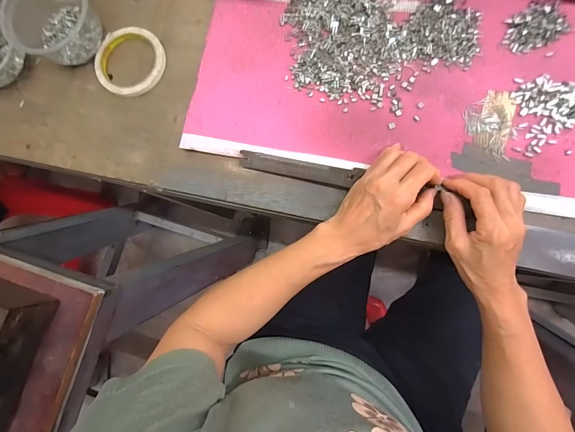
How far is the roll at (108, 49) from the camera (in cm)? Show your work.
Opposite edges: (94, 61), (166, 61)
Actual size ≈ 10.0 cm
Size in the image = 166 - 94 = 72 px
Focal length ≈ 300 px
Depth = focal length * actual size / size in the image = 300 * 10.0 / 72 = 41.7 cm
